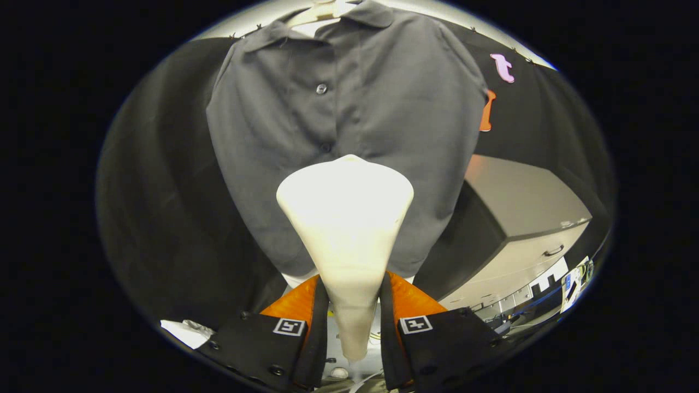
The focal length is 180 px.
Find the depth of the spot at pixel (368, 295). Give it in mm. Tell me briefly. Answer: The camera sees the spot at pixel (368, 295) at a depth of 100 mm.
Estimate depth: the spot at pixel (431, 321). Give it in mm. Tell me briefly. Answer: In camera coordinates, the spot at pixel (431, 321) has a depth of 56 mm.
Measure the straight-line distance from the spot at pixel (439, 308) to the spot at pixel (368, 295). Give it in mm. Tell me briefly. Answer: Straight-line distance, the spot at pixel (439, 308) to the spot at pixel (368, 295): 49 mm.
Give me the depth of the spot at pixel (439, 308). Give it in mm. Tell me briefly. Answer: Measured from the camera, the spot at pixel (439, 308) is 71 mm away.
